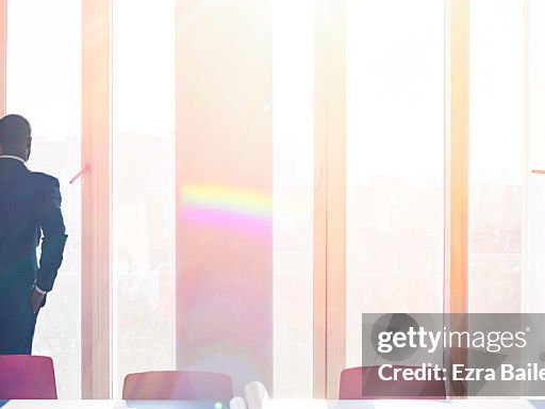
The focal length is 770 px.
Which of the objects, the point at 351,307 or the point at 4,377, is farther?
the point at 351,307

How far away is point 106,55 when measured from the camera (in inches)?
194

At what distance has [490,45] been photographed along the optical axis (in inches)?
200

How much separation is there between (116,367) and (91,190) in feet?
3.81

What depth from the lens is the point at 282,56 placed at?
502cm

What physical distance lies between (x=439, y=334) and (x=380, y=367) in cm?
177

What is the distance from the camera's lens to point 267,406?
101 inches

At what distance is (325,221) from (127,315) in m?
1.42

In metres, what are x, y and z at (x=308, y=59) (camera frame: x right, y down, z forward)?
(0.23, -0.94, 5.00)

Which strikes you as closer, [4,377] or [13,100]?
[4,377]

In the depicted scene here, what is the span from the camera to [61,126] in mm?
4939

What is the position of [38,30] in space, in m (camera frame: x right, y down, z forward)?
(-1.50, -1.12, 4.94)

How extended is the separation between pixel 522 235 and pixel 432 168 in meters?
0.74

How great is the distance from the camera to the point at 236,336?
403 cm

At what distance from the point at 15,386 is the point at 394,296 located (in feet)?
8.55

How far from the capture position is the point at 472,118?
5075mm

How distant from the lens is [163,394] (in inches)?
126

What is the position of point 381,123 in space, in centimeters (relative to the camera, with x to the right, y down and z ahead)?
(71, -53, 503)

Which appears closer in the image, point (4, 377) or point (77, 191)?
point (4, 377)

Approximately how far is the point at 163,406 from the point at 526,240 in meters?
3.14

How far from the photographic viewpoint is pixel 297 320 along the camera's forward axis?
16.2 ft
